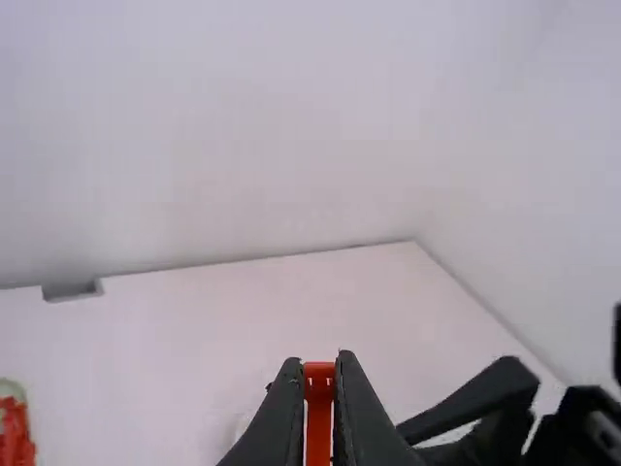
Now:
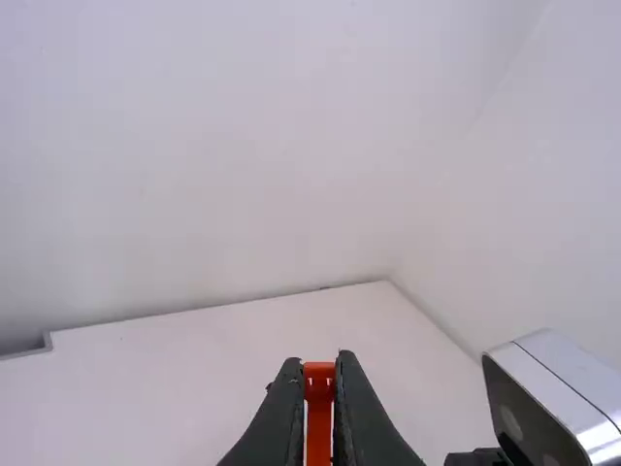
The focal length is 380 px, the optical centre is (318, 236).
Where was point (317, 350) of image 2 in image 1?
[343, 306]
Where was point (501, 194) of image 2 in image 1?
[535, 157]
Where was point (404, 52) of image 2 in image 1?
[444, 2]
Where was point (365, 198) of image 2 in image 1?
[395, 158]
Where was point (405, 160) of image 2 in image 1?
[437, 119]
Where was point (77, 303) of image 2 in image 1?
[118, 251]
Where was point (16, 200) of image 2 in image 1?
[63, 150]
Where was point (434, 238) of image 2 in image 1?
[462, 201]
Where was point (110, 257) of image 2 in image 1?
[148, 209]
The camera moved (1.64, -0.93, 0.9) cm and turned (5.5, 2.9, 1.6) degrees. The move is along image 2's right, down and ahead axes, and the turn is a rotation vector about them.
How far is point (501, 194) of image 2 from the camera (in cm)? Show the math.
Same point in image 1: (535, 157)
Lens distortion: small
With the camera's turn undone = (535, 157) rotated by (-5.5, -2.9, -1.6) degrees = (505, 191)
Parallax in x = 505 - 501 = 4 px, too small to triangulate
Estimated depth ≈ 83.7 cm
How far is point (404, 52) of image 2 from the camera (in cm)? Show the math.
Same point in image 1: (444, 2)
Lens distortion: small
With the camera's turn undone = (444, 2) rotated by (-5.5, -2.9, -1.6) degrees = (411, 50)
Parallax in x = 411 - 404 = 7 px, too small to triangulate
Estimated depth ≈ 61.8 cm
